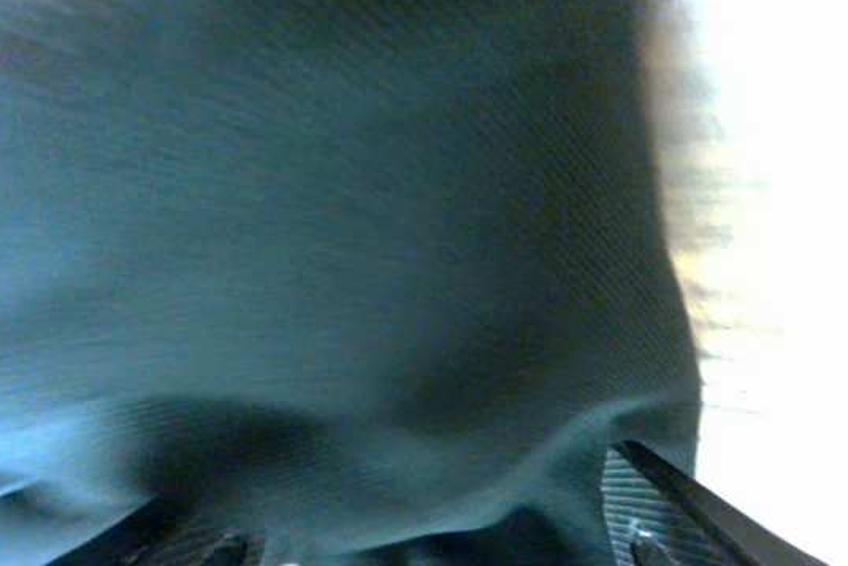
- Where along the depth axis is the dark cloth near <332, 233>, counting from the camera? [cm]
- 9.1cm.
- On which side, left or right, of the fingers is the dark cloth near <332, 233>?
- Left.
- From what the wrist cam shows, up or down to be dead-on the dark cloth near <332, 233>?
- Up.
